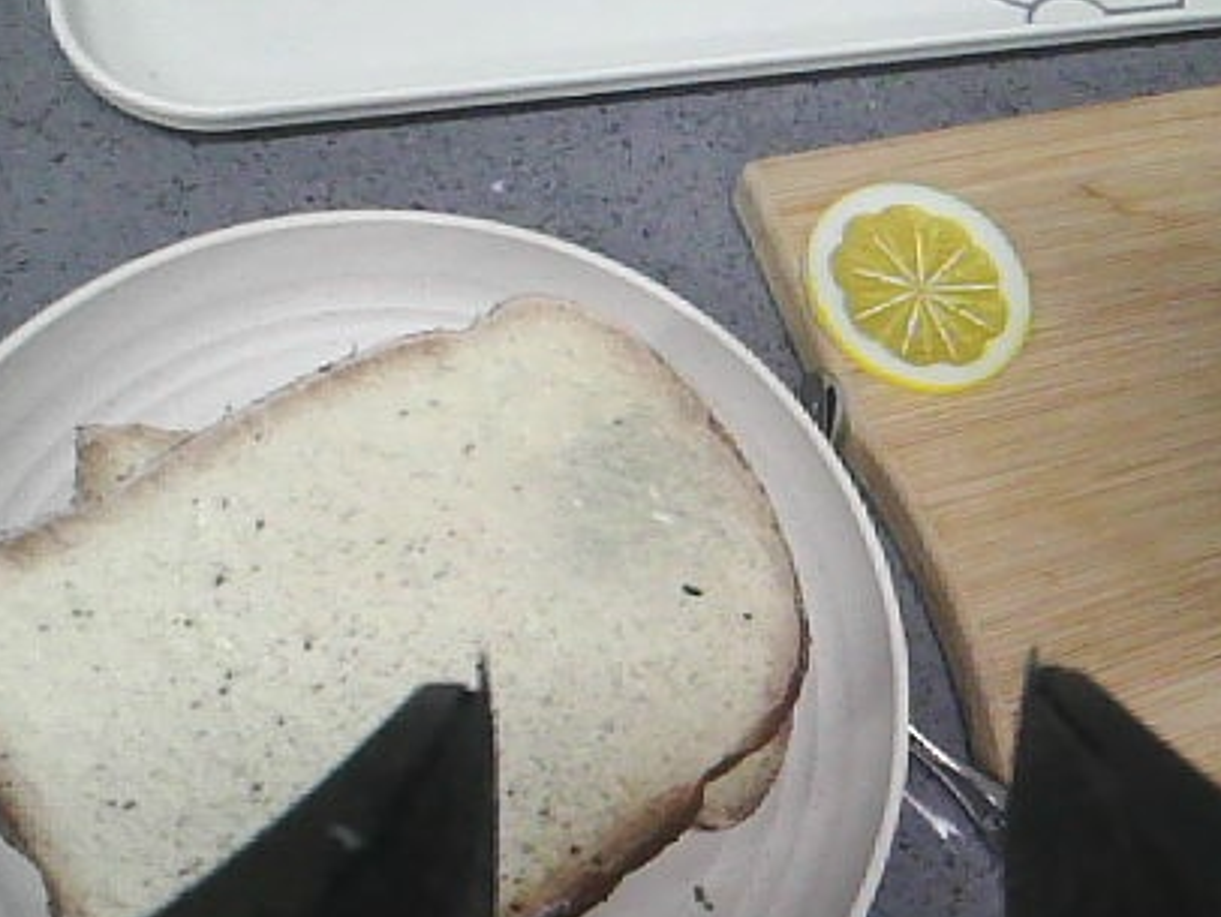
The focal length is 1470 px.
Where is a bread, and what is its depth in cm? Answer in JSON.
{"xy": [509, 494], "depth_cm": 27.1}
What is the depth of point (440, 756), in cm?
10.3
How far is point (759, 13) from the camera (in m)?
0.415
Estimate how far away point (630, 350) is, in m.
0.286
